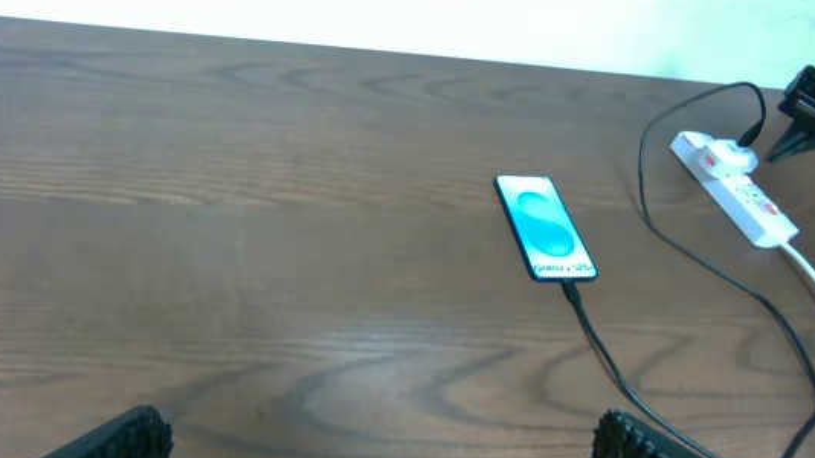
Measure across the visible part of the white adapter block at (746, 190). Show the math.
Real size ≈ 18.0 cm
Opposite edges: (695, 131), (788, 239)
Size in the image = √((788 − 695)² + (239 − 131)²) = 143 px
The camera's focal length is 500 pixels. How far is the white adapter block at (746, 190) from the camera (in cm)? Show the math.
Depth = focal length × real size ÷ size in the image = 500 × 18.0 ÷ 143 = 62.9 cm
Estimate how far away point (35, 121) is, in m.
0.52
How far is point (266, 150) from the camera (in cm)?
56.0
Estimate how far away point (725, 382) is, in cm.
46.5
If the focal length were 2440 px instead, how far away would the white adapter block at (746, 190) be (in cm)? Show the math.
Depth = focal length × real size ÷ size in the image = 2440 × 18.0 ÷ 143 = 307.1 cm
